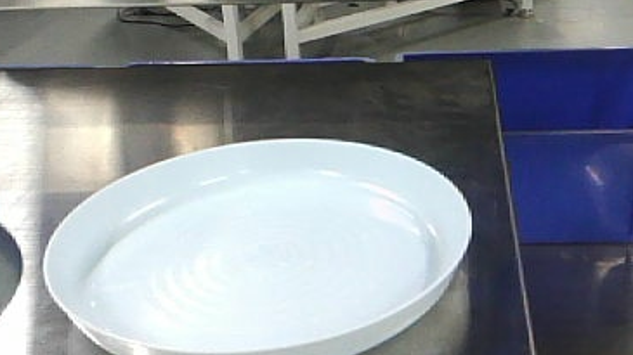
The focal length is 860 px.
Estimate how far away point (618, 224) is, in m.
1.18
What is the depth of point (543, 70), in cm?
130.2
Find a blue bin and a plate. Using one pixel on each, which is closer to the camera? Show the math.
Blue bin: at (625, 139), depth ≈ 110.3 cm
Plate: at (267, 257), depth ≈ 39.0 cm
Compare the depths: 39.0 < 110.3
Closer: plate
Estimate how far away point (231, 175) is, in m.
0.45
